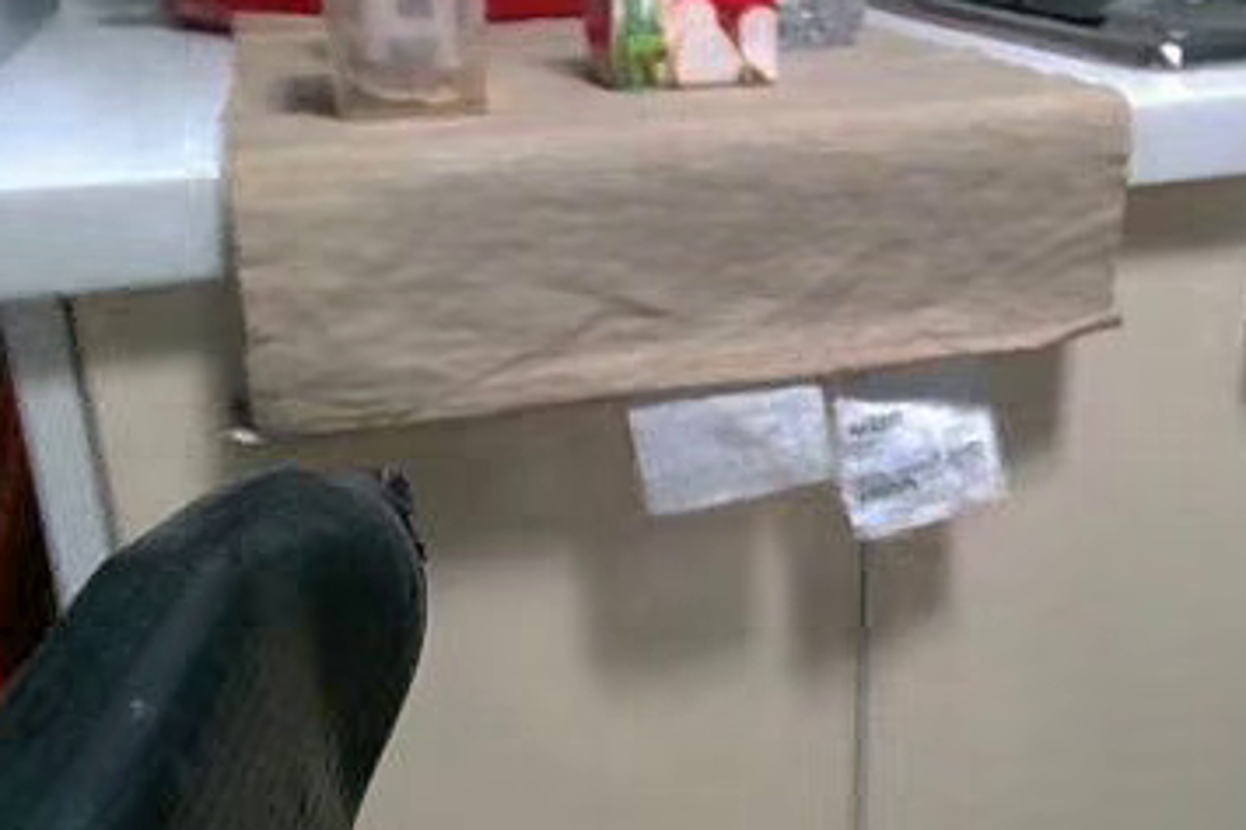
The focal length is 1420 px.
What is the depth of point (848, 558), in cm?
57.4
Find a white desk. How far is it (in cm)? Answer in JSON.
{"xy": [12, 190], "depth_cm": 41.6}
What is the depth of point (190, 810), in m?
0.065
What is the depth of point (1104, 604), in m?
0.629
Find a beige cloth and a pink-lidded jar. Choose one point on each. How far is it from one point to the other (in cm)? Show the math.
Beige cloth: at (680, 208), depth ≈ 47.5 cm
Pink-lidded jar: at (400, 15), depth ≈ 48.1 cm
Gap in the image plane ≈ 11.6 cm
Depth gap = 48.1 - 47.5 = 0.6 cm
Distance = sqrt(gap in the image plane^2 + depth gap^2) = sqrt(11.6^2 + 0.6^2) = 11.6 cm
